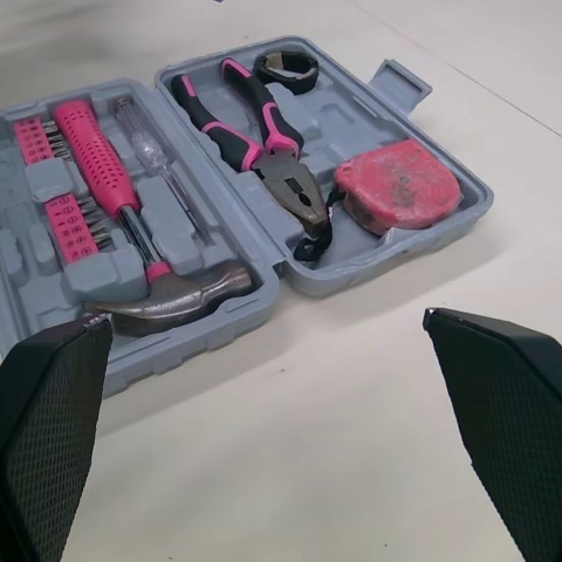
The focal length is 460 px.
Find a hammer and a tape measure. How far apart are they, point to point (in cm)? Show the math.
Hammer: at (109, 176), depth ≈ 25.2 cm
Tape measure: at (398, 189), depth ≈ 24.2 cm
Gap in the image plane ≈ 15.4 cm
Depth gap = 25.2 − 24.2 = 1.0 cm
Straight-line distance = √(gap in the image plane² + depth gap²) = √(15.4² + 1.0²) = 15.4 cm
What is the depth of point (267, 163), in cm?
26.3
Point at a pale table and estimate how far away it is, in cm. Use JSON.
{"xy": [317, 445], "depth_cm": 18.1}
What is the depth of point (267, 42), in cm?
33.4
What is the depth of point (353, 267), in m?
0.21
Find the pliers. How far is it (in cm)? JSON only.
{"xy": [286, 179], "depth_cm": 25.5}
